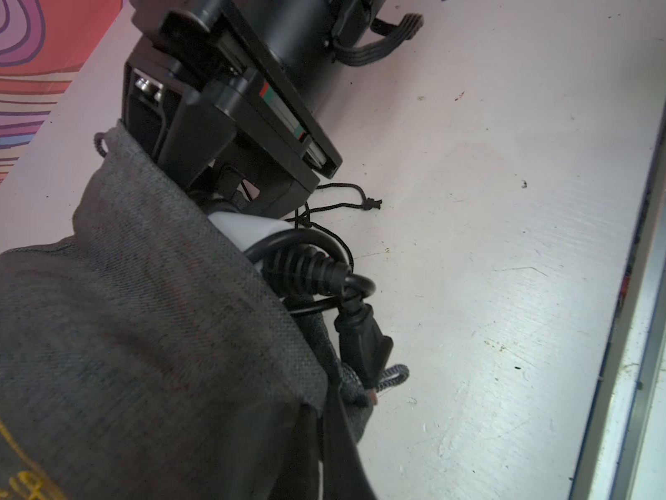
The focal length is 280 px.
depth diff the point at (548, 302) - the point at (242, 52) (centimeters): 12.1
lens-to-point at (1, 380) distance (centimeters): 8.2
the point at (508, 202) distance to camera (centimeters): 23.9
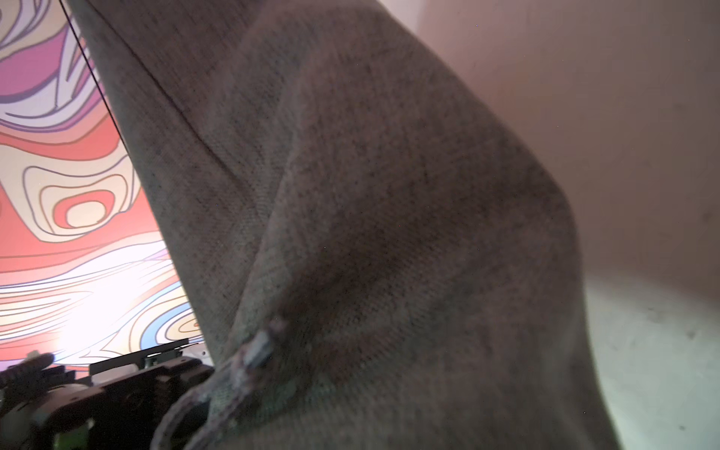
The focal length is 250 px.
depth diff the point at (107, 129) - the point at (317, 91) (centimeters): 46.3
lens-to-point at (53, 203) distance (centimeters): 54.6
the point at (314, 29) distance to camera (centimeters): 6.3
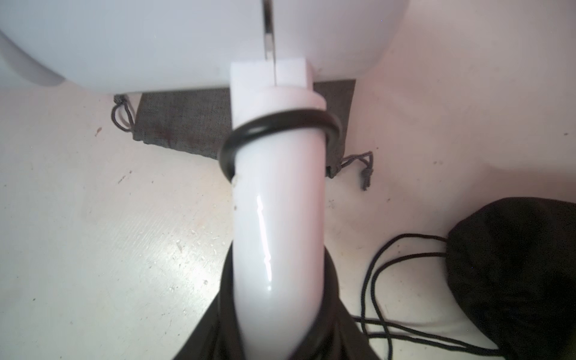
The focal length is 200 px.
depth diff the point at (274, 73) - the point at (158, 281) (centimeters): -12.7
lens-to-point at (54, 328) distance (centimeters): 19.6
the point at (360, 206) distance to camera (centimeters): 18.9
